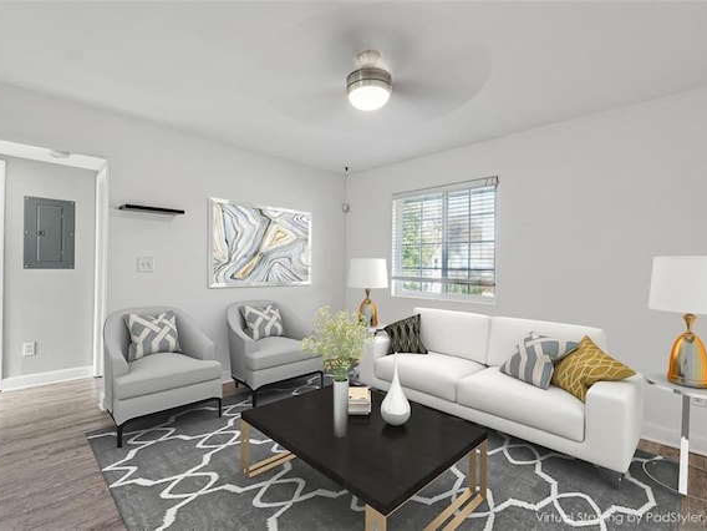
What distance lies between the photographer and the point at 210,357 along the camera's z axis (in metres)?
3.00

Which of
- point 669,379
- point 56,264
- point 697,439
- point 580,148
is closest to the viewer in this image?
point 669,379

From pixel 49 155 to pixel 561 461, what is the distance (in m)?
4.76

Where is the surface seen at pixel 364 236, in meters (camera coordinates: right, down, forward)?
(0.14, -0.40, 4.89)

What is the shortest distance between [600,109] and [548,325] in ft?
5.94

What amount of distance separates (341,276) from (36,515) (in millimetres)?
3820

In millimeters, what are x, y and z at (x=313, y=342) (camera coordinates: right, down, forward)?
(-227, 426, 1986)

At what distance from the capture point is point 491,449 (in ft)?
8.32

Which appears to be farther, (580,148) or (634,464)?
(580,148)

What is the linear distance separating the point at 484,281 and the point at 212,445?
291cm

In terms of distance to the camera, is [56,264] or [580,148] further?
[56,264]

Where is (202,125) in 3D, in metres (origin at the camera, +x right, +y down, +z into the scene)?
(-1.43, -1.32, 3.34)

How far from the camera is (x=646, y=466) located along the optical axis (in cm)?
237

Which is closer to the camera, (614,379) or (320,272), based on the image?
(614,379)

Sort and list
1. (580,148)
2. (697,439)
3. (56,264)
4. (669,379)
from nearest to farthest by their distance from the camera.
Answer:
(669,379), (697,439), (580,148), (56,264)

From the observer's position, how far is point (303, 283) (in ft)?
15.0

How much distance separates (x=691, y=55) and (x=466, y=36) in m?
1.43

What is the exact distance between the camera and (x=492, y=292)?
3742 mm

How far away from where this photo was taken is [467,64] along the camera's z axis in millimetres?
2308

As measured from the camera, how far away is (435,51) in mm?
2156

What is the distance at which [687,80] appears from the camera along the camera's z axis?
2.54 metres

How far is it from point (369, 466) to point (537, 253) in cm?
263

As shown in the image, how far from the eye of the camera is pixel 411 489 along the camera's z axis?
1.47 meters
